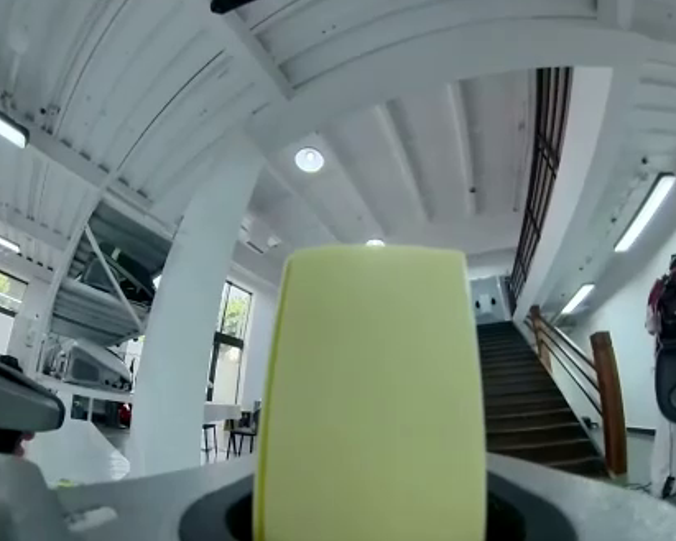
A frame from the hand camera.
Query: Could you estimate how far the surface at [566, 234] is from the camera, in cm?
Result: 199.7 centimeters
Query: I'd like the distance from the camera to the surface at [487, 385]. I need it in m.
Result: 2.951 meters
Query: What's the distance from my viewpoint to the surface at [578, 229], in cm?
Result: 189.0 centimeters
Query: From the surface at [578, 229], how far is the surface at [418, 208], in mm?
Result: 5588 millimeters
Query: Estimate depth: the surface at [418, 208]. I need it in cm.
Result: 730.2 centimeters
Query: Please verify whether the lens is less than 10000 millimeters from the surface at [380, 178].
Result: Yes
